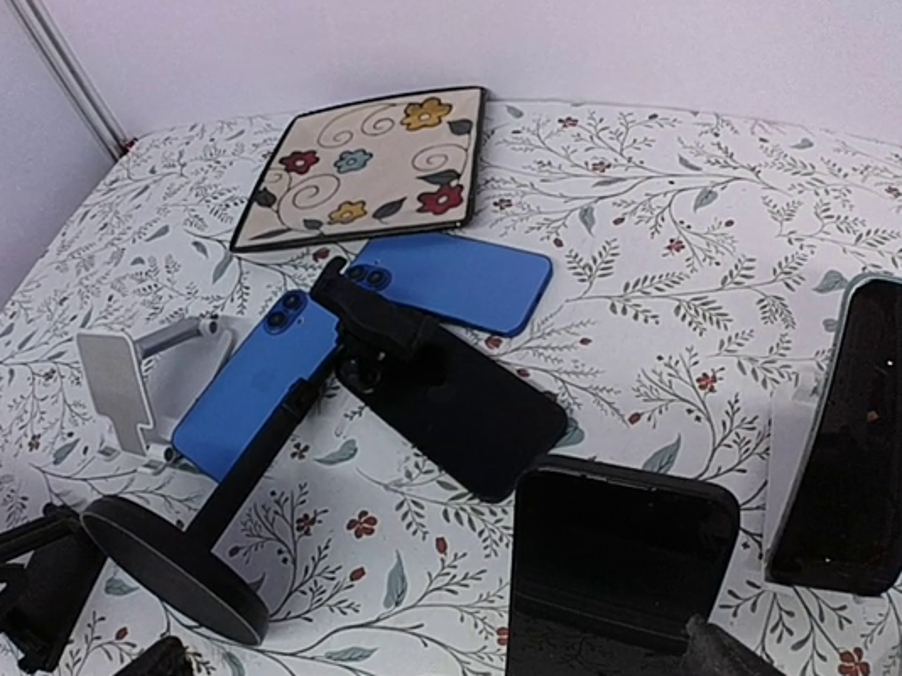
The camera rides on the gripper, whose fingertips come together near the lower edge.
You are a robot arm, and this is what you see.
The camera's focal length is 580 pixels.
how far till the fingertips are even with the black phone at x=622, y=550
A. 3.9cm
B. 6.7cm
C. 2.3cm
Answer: B.
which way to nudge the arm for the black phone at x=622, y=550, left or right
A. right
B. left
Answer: A.
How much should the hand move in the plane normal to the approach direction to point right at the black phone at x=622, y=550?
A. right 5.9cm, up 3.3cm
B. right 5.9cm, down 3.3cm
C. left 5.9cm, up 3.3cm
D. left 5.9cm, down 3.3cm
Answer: B.
